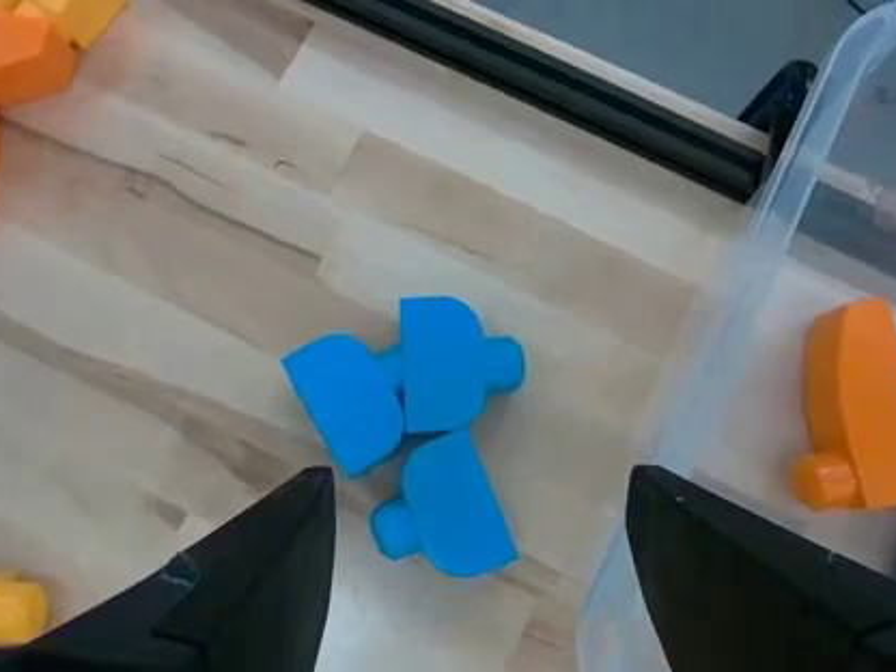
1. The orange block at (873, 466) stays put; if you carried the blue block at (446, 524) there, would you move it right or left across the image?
right
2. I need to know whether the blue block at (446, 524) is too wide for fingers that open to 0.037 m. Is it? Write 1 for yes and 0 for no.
1
